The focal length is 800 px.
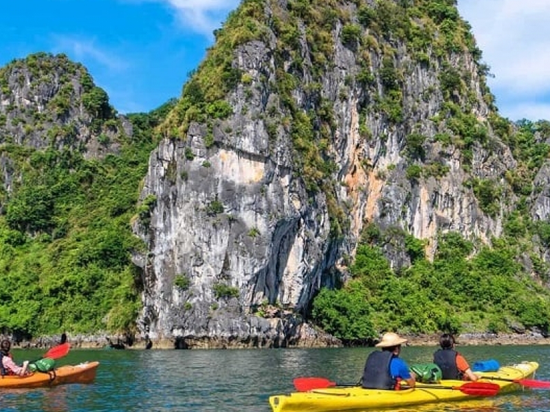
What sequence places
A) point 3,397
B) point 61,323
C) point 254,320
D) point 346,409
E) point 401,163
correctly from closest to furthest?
point 346,409 < point 3,397 < point 254,320 < point 61,323 < point 401,163

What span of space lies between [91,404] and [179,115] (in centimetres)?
3944

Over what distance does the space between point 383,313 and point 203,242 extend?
18.2 meters

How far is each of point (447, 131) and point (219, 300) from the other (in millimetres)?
36520

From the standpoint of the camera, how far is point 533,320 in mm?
68743

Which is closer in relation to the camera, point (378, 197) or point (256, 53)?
point (256, 53)

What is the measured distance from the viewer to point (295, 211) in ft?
184

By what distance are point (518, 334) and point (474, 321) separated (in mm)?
3883

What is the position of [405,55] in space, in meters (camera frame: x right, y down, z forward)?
(12.93, -14.93, 79.66)

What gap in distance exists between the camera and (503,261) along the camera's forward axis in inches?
2969

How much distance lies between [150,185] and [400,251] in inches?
962

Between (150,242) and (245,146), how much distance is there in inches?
388

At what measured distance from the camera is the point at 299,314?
187 ft

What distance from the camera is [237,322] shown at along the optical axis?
51.6 m

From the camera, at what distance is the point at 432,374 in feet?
65.4

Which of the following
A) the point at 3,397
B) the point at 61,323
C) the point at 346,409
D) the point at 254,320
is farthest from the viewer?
the point at 61,323

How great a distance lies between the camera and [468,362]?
37676 millimetres

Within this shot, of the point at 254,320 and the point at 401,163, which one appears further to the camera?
the point at 401,163

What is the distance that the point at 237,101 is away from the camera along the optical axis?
57.0 m

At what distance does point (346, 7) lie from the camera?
76.0m

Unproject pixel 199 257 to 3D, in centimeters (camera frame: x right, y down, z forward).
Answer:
(-511, 345, 5344)

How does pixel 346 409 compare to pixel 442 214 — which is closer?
pixel 346 409

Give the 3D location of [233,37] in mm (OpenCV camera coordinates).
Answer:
(-3149, -12764, 60143)
